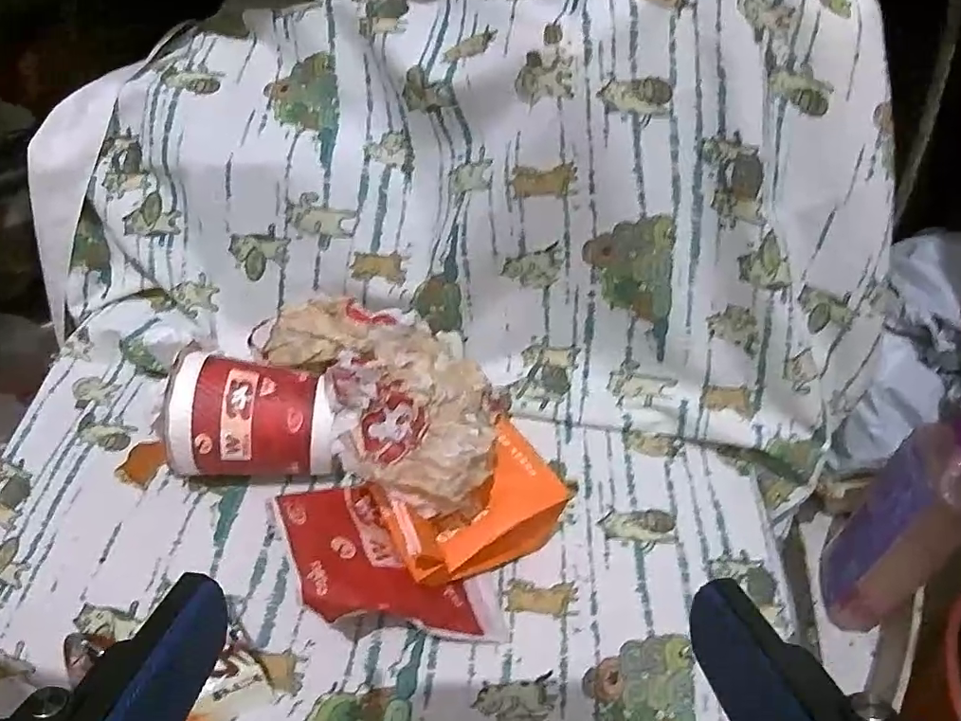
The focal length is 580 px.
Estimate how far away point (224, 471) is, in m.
0.340
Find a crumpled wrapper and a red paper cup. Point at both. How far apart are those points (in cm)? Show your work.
Crumpled wrapper: at (420, 428), depth ≈ 25.9 cm
Red paper cup: at (254, 428), depth ≈ 32.6 cm
Gap in the image plane ≈ 10.1 cm
Depth gap = 32.6 − 25.9 = 6.7 cm
Distance = √(gap in the image plane² + depth gap²) = √(10.1² + 6.7²) = 12.1 cm
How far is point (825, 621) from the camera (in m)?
0.476
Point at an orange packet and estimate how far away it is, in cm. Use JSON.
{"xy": [505, 513], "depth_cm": 30.0}
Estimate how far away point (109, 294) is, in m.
0.425
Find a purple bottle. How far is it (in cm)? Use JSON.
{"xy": [913, 523], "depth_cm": 37.1}
